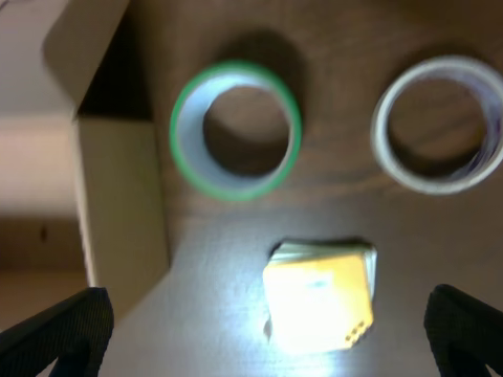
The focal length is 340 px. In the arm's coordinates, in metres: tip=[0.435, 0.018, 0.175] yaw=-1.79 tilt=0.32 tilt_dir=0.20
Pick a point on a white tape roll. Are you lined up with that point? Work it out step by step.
White tape roll: pixel (463, 69)
Spot straight below the gripper: (297, 199)
Error right in the image ≈ 0.110 m
Error up in the image ≈ 0.095 m
Image right, in the arm's axes = (cos(yaw), sin(yaw)) = (cos(-1.79), sin(-1.79)) = (-0.217, -0.976)
Image up, in the arm's axes = (-sin(yaw), cos(yaw)) = (0.976, -0.217)
Move = error right × image right + error up × image up = 0.110 × (-0.217, -0.976) + 0.095 × (0.976, -0.217) = (0.069, -0.128) m
Target = tip + move = (0.435, 0.018) + (0.069, -0.128) = (0.504, -0.110) m
Distance to move = √(0.069² + (-0.128)²) = 0.145 m
Lined up (within 0.02 m)? 0.145 ≥ 0.02, so no
